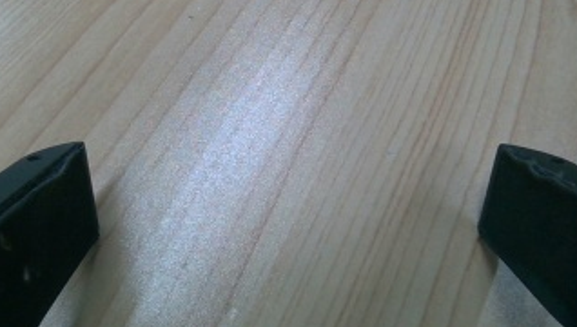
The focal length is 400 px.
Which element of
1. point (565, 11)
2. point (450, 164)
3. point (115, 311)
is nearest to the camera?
point (115, 311)

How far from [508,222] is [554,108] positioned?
55 mm

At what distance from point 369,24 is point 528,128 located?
0.055 meters

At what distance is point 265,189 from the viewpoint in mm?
101

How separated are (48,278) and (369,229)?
0.232ft

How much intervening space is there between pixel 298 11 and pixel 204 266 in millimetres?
82

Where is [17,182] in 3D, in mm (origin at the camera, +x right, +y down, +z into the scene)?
(-47, 3, 65)

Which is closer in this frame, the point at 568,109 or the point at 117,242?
the point at 117,242

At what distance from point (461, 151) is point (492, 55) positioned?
0.036 m

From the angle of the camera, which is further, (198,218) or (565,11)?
(565,11)

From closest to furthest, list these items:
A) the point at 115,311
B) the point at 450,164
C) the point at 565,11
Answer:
1. the point at 115,311
2. the point at 450,164
3. the point at 565,11

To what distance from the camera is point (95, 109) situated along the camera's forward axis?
0.106 metres

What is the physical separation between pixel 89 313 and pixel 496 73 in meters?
0.127

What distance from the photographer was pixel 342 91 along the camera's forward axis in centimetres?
11.4

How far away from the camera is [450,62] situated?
4.75 inches

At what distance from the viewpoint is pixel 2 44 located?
0.112 metres

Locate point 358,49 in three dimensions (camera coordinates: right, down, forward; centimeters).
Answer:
(2.1, -3.4, 12.0)

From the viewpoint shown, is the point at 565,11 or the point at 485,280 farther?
the point at 565,11

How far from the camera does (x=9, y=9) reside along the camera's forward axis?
117 mm

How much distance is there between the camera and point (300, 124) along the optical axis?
10.9cm

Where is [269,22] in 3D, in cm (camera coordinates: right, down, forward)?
(-0.6, -4.4, 12.2)

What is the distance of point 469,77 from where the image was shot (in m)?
0.119

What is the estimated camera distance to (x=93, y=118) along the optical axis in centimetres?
10.5
